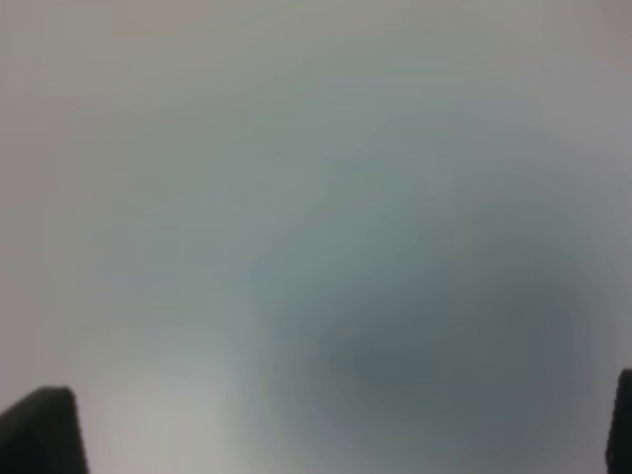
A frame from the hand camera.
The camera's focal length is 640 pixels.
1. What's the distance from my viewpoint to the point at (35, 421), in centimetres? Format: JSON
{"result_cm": 10.3}
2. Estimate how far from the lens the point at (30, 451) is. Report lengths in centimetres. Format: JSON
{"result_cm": 10.0}
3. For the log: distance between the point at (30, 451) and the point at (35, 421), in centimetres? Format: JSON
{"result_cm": 0.5}
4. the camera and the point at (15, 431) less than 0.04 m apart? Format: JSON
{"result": false}
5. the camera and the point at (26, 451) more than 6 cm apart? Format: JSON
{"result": true}
